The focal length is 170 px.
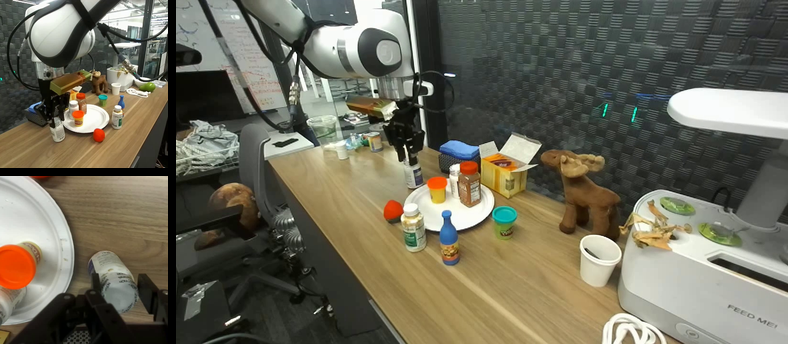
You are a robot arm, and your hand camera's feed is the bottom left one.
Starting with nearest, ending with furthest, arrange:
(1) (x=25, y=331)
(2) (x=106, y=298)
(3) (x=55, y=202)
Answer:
1. (1) (x=25, y=331)
2. (2) (x=106, y=298)
3. (3) (x=55, y=202)

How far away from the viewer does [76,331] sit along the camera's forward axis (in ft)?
0.860

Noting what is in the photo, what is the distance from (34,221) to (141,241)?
0.147m

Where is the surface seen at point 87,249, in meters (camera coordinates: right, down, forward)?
(0.005, -0.014, 0.239)

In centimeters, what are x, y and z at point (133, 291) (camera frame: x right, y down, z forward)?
(4.6, 3.0, 15.8)

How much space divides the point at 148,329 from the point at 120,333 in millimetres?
23

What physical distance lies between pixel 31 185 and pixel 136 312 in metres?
0.233

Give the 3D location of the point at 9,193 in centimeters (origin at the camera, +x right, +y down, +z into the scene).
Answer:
(-9.1, -8.2, 21.3)

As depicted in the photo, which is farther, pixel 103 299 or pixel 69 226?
pixel 69 226

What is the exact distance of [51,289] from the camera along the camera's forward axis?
24.1 centimetres

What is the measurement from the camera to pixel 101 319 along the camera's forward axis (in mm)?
89

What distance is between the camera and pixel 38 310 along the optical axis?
9.67 inches

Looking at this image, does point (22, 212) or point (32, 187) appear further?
point (22, 212)

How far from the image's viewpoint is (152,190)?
21.3 cm

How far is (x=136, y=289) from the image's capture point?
15.9 cm

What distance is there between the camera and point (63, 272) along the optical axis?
9.04 inches

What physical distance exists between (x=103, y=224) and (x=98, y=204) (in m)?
0.027

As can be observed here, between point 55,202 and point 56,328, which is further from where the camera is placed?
point 55,202

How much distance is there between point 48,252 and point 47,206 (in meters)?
0.064

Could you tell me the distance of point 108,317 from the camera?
0.299ft

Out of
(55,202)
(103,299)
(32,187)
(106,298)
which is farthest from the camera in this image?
(55,202)

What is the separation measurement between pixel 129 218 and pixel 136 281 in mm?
92

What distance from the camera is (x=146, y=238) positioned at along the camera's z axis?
0.760ft
